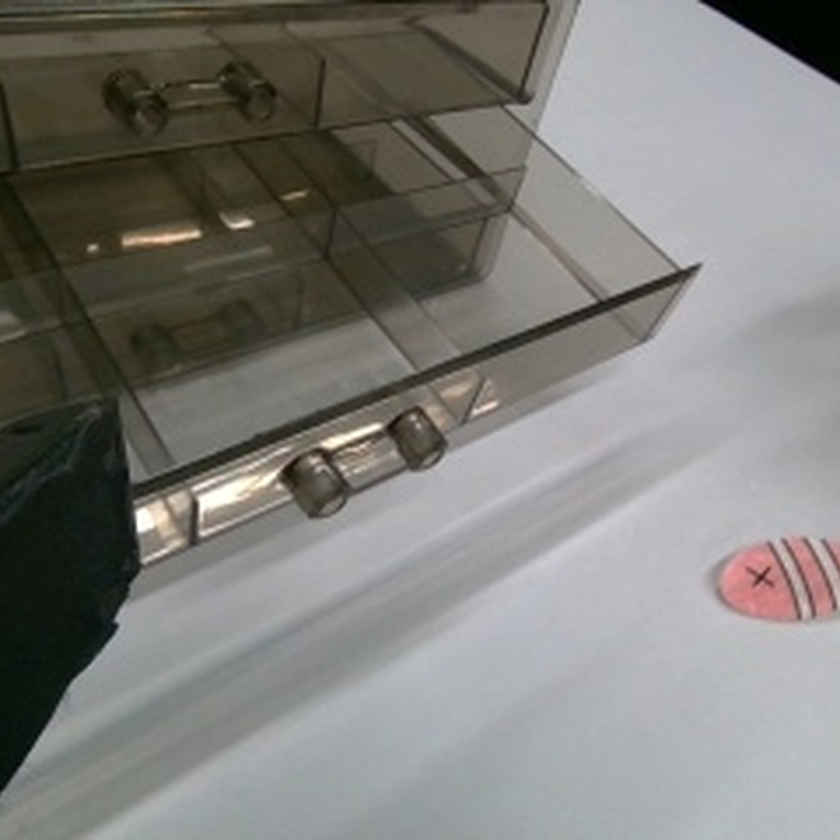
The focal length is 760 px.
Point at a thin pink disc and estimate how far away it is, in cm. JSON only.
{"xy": [792, 579], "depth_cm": 21.6}
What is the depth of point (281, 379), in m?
0.226
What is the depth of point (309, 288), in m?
0.227
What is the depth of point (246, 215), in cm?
19.9
